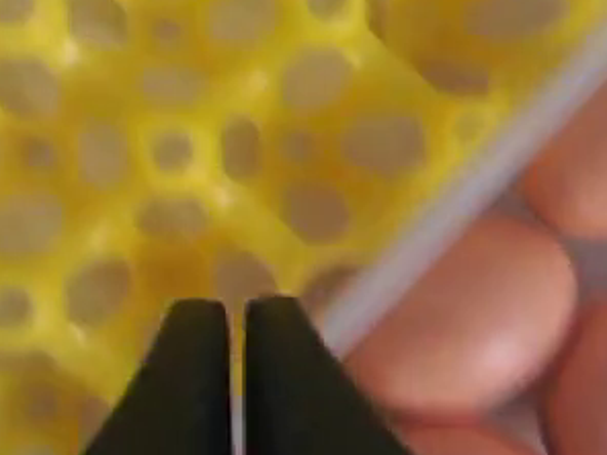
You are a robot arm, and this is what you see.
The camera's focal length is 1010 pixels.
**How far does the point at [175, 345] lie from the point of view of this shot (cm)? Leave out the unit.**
10.5

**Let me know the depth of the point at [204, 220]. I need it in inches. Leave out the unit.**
9.0

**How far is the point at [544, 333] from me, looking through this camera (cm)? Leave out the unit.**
24.1

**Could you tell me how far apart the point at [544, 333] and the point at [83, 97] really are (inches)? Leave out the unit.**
4.6

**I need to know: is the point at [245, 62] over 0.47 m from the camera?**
no

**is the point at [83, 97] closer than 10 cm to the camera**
no

